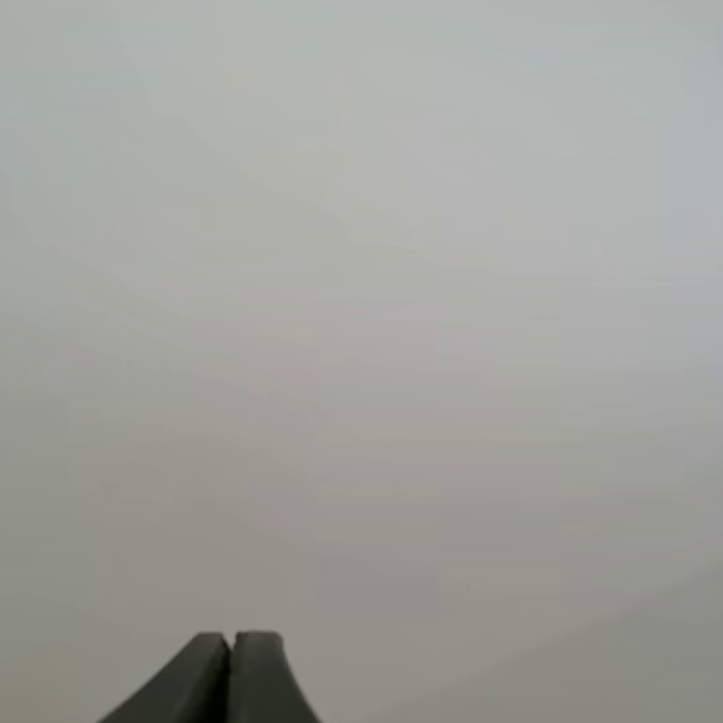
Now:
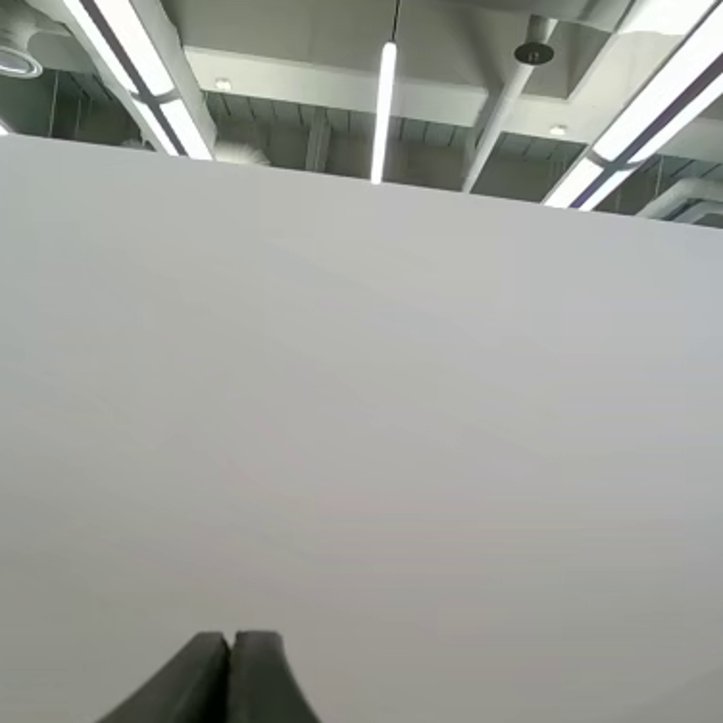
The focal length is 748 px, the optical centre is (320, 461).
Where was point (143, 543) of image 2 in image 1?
[148, 389]
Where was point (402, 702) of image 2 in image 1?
[434, 565]
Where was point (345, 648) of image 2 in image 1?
[372, 507]
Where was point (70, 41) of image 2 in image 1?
out of view
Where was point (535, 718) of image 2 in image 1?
[578, 583]
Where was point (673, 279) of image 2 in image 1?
out of view
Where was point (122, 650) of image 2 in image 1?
[129, 506]
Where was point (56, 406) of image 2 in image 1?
[44, 231]
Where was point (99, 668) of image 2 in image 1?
[105, 524]
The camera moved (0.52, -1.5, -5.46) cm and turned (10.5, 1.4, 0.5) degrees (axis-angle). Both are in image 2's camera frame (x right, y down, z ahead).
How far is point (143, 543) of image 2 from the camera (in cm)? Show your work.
In image 1: (148, 389)
Lens distortion: small
Corrected for the turn = (148, 389) rotated by (-10.5, -1.4, -0.5) degrees = (129, 528)
Disparity in y = 528 − 543 = -15 px
Pixels from centre = 528 − 461 = 67 px
Depth = (focal length × move down − pixels from centre × move ahead) / disparity = (748 × (-1.5) − 67 × (-5.46)) / (-15) = (-1122 − (-365.82)) / (-15) = -756.18 / (-15) = 50.4 cm
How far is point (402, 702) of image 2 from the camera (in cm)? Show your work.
In image 1: (434, 565)
Lens distortion: small
Corrected for the turn = (434, 565) rotated by (-10.5, -1.4, -0.5) degrees = (421, 708)
Disparity in x = 421 − 402 = 19 px
Pixels from centre = 421 − 320 = 101 px
Depth = (focal length × move right − pixels from centre × move ahead) / disparity = (748 × 0.52 − 101 × (-5.46)) / 19 = (388.96 − (-551.46)) / 19 = 940.42 / 19 = 49.5 cm
